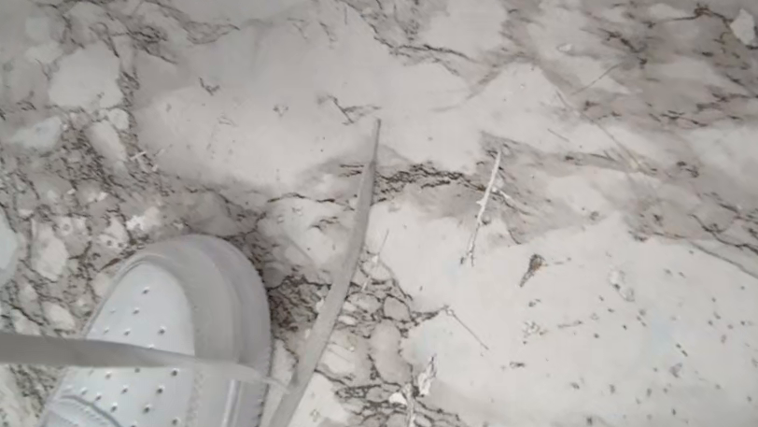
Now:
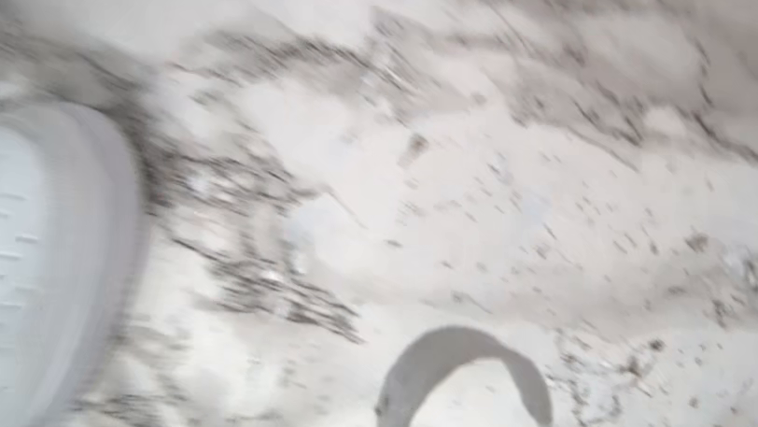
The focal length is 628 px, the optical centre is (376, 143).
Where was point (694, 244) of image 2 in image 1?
out of view
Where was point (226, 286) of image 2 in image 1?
[352, 409]
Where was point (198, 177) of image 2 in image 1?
[321, 300]
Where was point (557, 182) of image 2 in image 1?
[684, 298]
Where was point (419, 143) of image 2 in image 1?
[536, 261]
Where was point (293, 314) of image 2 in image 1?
out of view
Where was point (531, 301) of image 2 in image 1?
[669, 424]
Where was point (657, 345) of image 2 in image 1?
out of view
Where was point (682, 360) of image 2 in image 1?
out of view
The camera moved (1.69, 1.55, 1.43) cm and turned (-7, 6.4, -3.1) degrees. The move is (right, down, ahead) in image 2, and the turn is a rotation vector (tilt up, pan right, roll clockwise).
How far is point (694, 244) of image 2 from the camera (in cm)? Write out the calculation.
Same point in image 1: out of view, so can't triangulate
Depth: about 21.8 cm
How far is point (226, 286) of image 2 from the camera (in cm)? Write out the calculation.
Same point in image 1: (352, 409)
Lens distortion: small, but non-square pixels can throw off triangulation
Depth: about 26.0 cm
